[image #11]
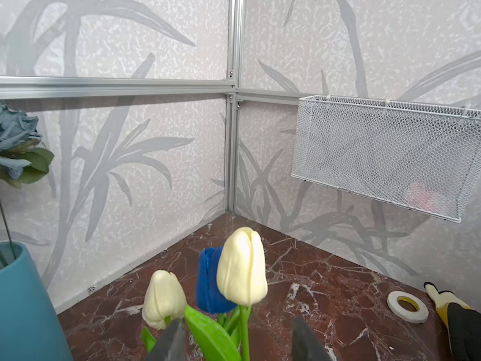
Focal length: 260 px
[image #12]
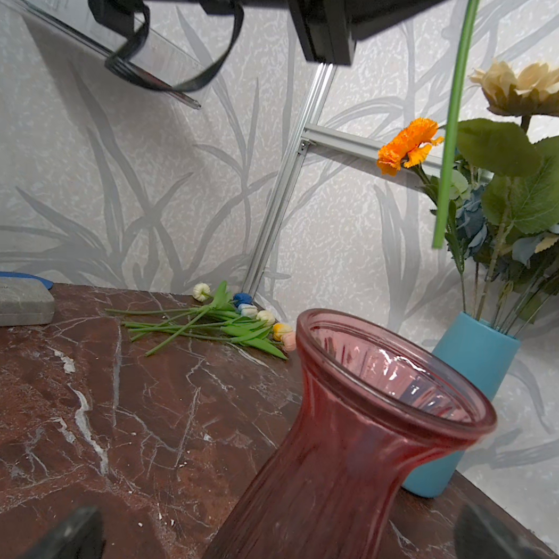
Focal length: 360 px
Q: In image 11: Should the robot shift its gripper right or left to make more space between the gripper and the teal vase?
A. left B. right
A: B
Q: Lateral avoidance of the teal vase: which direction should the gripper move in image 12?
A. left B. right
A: A
